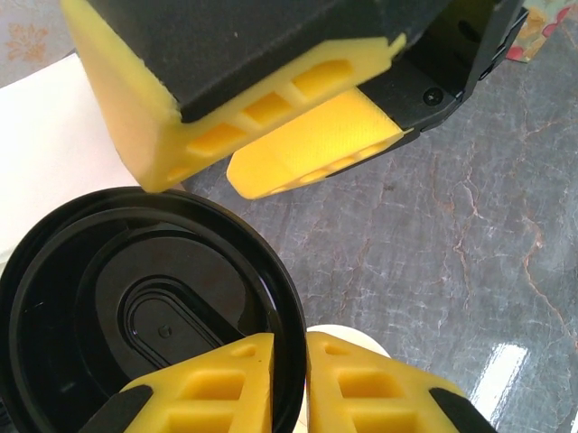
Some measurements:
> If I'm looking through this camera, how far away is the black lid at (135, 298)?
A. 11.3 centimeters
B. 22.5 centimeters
A
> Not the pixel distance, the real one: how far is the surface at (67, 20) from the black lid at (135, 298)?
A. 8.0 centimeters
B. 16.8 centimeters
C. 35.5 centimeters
A
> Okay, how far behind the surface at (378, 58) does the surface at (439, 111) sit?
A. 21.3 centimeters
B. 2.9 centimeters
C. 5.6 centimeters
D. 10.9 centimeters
C
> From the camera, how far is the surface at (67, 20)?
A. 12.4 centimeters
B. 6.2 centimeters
B
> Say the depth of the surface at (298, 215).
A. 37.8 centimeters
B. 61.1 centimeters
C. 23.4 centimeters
A
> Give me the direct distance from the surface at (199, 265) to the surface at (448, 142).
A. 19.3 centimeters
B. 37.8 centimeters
B
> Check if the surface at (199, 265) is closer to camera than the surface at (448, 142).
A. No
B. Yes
B
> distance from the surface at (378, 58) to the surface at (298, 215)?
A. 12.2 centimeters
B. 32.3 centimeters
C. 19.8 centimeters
B
